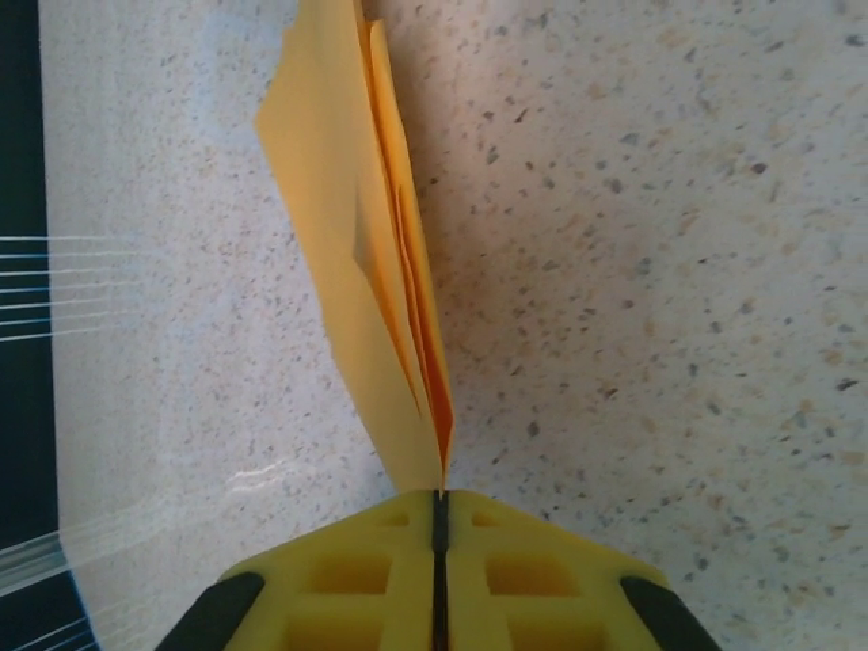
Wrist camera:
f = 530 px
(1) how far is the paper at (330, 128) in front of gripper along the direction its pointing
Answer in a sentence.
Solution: Projected onto the approach axis, the distance from the fingertips to the paper at (330, 128) comes to 0.109 m.
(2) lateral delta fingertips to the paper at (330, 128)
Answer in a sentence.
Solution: To line the gripper up with the paper at (330, 128), it needs to move 0.036 m left.
